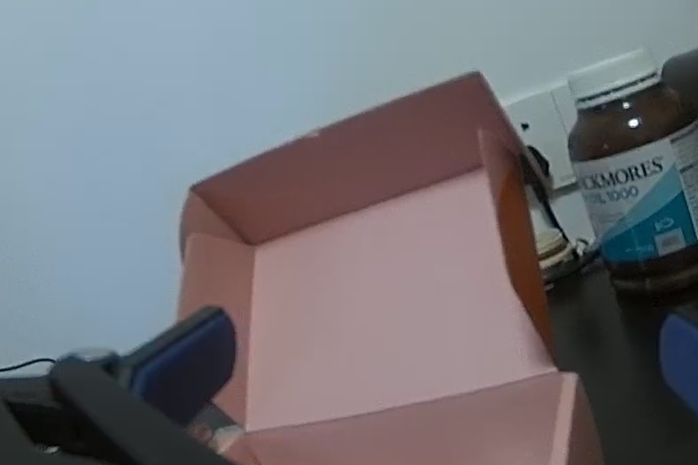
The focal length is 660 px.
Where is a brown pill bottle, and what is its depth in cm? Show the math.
Position in the image: (643, 167)
Edge pixels: (607, 60), (683, 286)
Size in pixels = sqrt((683 - 607)^2 + (286 - 60)^2) = 238 px
True size ≈ 16.3 cm
Distance from the camera = focal length * true size / size in pixels = 660 * 16.3 / 238 = 45.2 cm
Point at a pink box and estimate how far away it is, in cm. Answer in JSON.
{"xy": [368, 256], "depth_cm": 32.7}
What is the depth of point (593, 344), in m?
0.40
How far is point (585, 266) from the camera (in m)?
0.56
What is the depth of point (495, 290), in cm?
28.9
